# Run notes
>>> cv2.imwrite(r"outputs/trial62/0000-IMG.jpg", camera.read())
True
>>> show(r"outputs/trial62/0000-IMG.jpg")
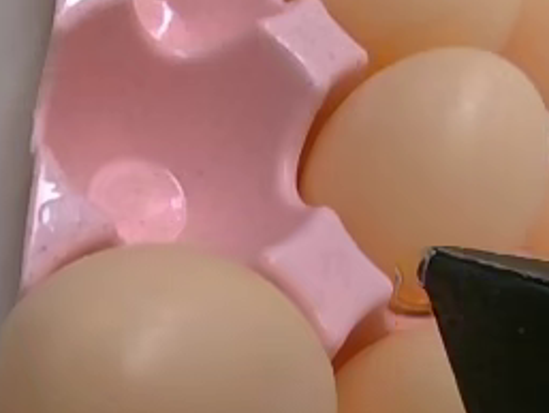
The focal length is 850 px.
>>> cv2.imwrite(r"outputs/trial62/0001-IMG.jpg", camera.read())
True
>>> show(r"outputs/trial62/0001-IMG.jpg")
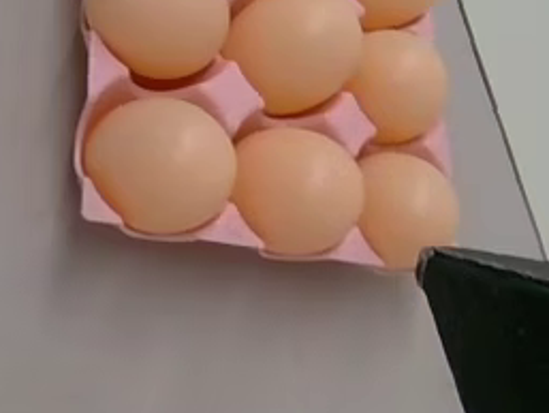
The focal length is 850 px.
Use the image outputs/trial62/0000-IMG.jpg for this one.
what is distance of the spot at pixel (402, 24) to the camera Around 15.9 cm.
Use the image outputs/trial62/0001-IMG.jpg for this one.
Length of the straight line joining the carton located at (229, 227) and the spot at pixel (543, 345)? Roughly 16.6 cm in a straight line.
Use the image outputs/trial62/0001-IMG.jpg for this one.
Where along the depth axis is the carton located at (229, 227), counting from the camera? Approximately 24.3 cm.
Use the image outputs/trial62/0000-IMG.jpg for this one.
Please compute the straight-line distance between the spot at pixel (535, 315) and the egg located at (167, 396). About 4.0 cm.
